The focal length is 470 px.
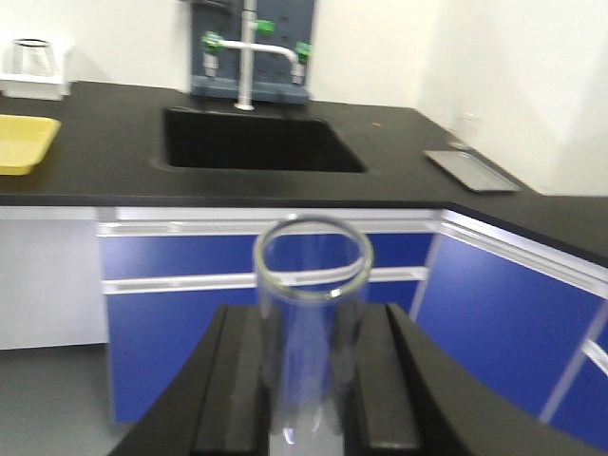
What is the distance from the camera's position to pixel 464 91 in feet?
5.02

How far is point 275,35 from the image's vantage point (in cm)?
152.4

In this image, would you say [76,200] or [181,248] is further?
[181,248]

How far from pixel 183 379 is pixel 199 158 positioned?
4.617 ft

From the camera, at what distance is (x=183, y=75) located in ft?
5.04

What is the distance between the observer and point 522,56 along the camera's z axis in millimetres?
1281

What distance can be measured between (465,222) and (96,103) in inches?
40.57

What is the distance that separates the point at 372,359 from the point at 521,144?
4.450ft

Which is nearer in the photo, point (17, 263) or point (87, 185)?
point (87, 185)

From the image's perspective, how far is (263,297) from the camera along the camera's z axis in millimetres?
100

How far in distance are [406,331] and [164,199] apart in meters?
0.87

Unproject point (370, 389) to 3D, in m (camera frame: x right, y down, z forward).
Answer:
(0.012, 0.033, 0.089)

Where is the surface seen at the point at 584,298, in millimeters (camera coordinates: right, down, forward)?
(632, 193, 1070)

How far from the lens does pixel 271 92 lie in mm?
1531

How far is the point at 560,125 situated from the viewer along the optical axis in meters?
1.17

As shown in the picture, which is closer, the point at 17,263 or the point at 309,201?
the point at 309,201

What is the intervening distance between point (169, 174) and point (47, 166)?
233 mm

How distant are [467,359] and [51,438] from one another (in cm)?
111.6

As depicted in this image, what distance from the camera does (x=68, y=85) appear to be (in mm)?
1400

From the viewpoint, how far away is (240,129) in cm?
145.0

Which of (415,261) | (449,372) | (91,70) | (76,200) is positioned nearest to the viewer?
(449,372)

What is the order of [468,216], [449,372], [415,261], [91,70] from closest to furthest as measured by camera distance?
[449,372]
[468,216]
[415,261]
[91,70]

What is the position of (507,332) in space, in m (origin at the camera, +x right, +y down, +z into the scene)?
(0.512, 0.300, 1.193)
